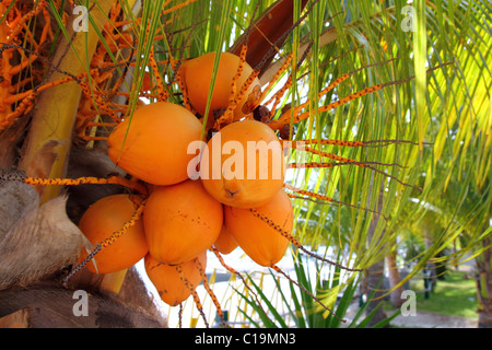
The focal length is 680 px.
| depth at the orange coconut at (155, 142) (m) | 1.49 |
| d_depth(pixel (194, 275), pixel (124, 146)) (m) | 0.23 |
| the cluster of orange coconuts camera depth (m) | 1.55 |
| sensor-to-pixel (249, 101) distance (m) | 1.64 |
